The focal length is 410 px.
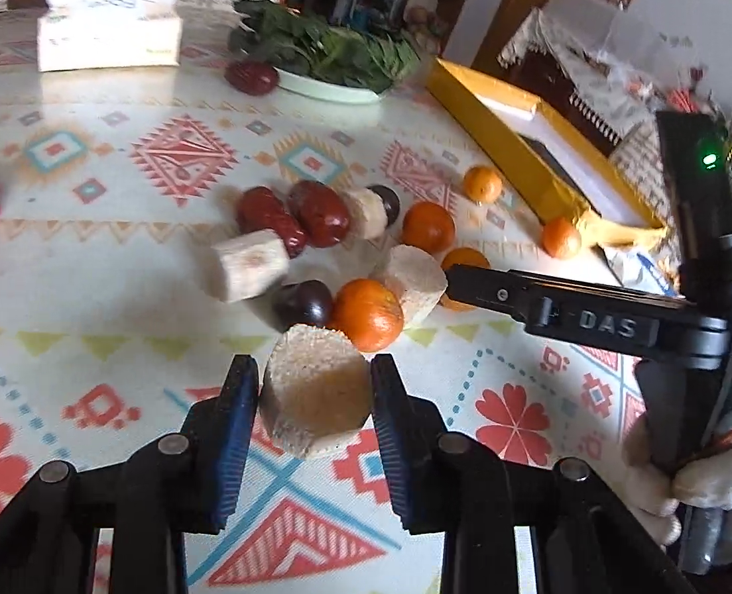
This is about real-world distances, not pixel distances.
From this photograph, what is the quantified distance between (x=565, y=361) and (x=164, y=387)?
236mm

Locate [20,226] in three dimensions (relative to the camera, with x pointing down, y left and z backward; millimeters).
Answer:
(-34, 182, -157)

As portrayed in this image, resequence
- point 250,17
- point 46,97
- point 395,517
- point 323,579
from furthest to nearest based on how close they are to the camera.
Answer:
point 250,17, point 46,97, point 395,517, point 323,579

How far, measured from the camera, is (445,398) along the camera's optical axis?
19.6 centimetres

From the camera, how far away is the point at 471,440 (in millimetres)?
83

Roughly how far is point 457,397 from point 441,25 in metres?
3.586

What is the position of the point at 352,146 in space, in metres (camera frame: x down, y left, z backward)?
(-0.123, 0.009, -0.320)

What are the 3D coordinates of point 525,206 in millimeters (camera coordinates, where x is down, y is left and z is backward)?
(-84, -157, -370)

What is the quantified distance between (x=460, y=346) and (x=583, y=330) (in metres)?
0.094

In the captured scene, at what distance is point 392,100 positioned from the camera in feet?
1.398

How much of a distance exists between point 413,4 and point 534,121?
3421 millimetres

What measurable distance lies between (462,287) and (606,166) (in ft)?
1.524

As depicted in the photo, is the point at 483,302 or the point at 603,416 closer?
the point at 483,302

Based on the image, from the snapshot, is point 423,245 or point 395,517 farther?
point 423,245

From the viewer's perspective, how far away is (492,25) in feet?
7.533

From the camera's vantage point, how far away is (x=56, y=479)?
58mm

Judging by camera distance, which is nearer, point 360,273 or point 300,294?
point 300,294

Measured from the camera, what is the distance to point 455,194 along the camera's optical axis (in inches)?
13.00

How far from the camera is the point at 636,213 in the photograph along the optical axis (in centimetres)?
46.4

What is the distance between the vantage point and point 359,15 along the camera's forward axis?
3.204m

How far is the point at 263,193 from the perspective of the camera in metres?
0.202

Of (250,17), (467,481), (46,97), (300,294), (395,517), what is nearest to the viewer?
(467,481)
